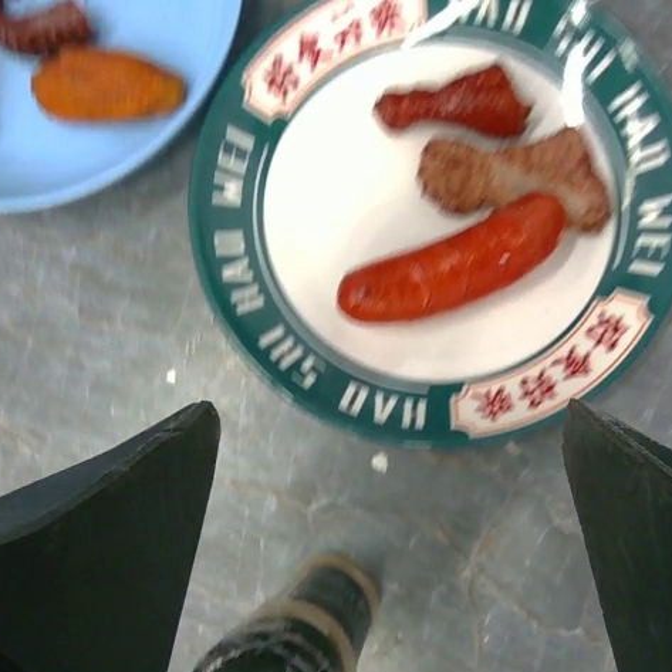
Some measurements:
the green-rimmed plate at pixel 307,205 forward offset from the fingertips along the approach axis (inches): 5.2
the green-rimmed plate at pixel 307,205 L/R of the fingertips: left
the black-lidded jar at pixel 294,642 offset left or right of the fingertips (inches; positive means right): -1.0
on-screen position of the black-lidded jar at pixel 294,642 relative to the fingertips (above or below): below
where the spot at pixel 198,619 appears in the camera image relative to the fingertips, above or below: below
